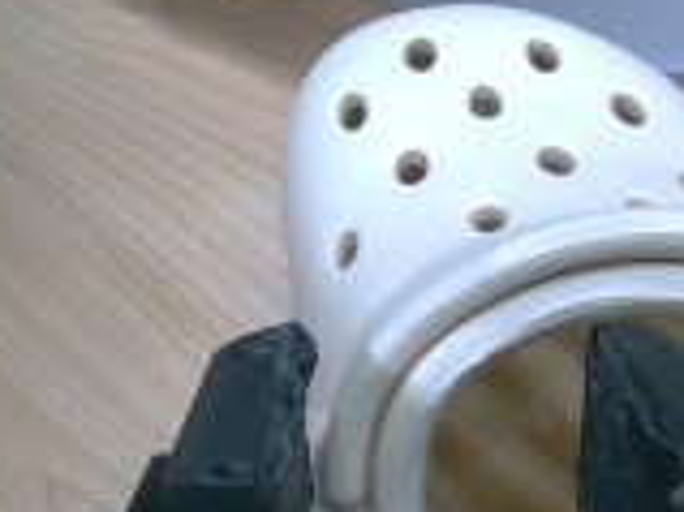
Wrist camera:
Operator: So how far away from us is point (53, 92) in this picture? Give it in inches. Format: JSON
Robot: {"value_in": 13.0}
Operator: How do point (187, 505) and point (354, 466) compare, which is closer to the camera? Format: JSON
Robot: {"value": "point (187, 505)"}
Operator: Estimate how far from the lens point (488, 212) is. Give it in inches. Format: JSON
Robot: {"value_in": 5.8}
